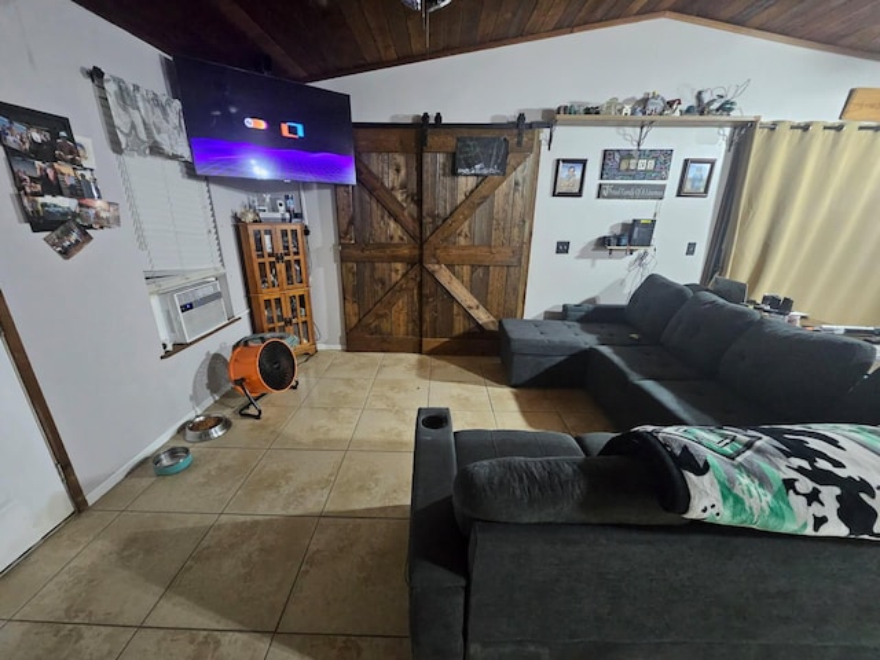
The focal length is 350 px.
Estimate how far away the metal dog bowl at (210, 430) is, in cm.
233.4
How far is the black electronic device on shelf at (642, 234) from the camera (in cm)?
327.1
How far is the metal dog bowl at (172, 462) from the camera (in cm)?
202.5
